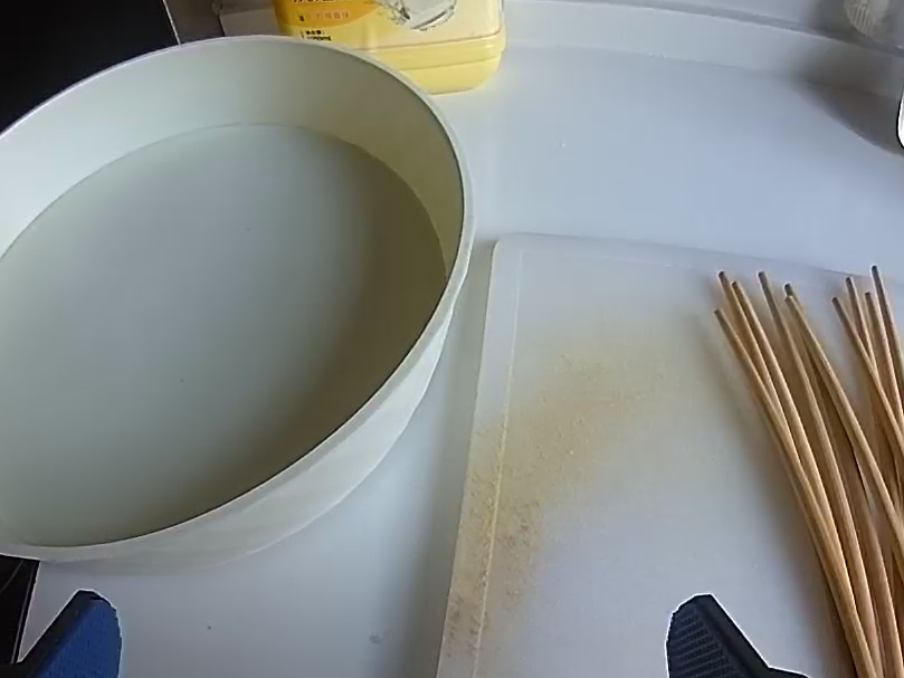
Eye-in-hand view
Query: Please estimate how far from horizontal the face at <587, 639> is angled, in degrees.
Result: 1
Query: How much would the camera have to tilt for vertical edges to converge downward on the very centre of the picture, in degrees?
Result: 34
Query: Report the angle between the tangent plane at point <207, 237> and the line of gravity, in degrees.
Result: 89
